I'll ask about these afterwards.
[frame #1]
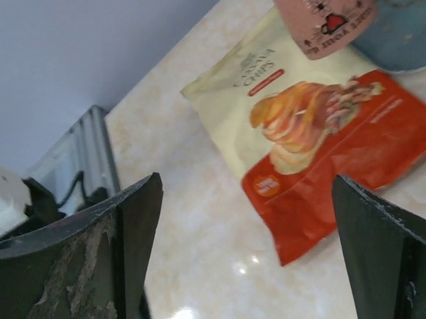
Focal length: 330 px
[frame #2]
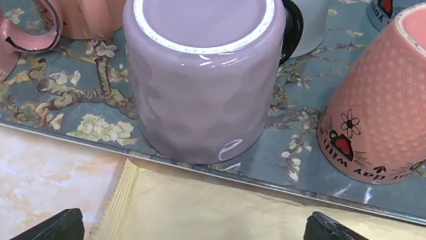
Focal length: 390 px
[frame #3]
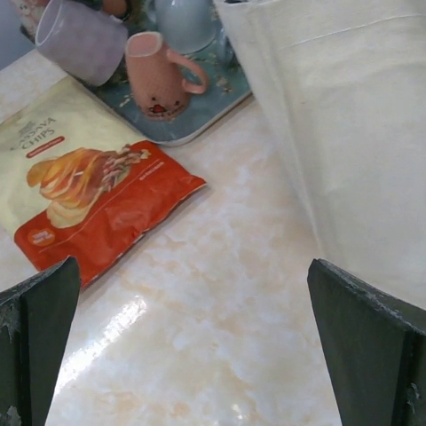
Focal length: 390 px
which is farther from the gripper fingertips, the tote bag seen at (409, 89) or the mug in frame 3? the mug
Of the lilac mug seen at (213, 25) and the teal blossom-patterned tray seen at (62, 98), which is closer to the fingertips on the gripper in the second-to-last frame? the lilac mug
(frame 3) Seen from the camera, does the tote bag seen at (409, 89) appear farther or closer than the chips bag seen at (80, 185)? closer
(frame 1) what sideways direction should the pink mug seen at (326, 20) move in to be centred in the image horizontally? left
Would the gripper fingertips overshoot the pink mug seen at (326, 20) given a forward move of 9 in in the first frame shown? yep
